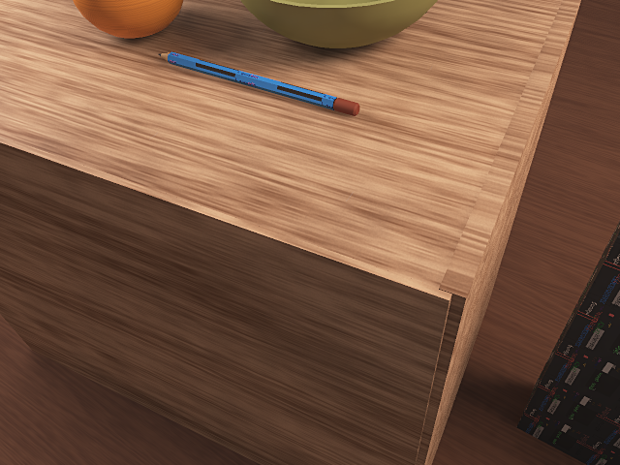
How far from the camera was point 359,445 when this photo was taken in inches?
14.90

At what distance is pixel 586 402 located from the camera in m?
0.45

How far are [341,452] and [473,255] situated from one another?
0.772 feet

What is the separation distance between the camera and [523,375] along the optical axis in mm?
580

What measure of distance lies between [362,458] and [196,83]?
0.28 meters

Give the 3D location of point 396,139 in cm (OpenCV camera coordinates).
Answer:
(4.4, -4.7, 28.4)

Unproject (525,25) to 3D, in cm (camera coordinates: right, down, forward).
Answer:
(13.6, -13.0, 34.9)

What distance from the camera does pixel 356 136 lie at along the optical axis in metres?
0.29

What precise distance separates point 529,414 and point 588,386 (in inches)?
3.61

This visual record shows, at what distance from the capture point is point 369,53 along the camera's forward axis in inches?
13.31

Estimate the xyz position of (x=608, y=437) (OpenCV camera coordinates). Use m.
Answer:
(0.253, 0.174, 0.468)

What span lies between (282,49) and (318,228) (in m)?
0.15

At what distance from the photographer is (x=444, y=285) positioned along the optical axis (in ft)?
0.73

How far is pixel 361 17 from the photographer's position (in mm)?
292

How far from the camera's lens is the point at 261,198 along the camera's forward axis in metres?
0.26

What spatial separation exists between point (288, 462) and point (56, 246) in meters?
0.27

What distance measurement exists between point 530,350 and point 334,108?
0.42 meters

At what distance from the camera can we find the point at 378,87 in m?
0.32
